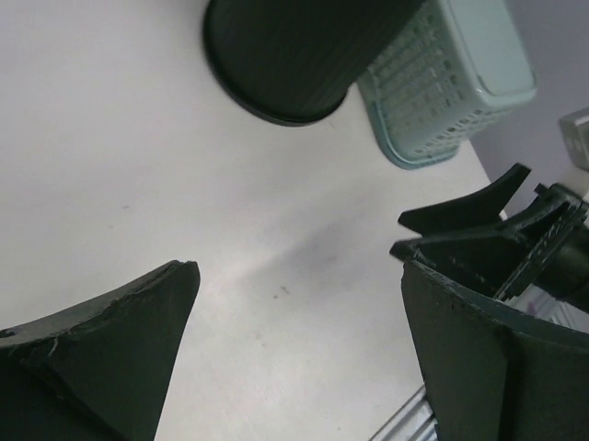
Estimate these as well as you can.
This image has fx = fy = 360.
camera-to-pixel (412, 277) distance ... 13 cm
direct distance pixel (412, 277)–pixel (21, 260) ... 38 cm
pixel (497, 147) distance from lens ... 70 cm
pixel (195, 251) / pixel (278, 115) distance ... 22 cm
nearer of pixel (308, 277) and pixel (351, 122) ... Pixel (308, 277)
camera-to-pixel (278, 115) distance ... 50 cm
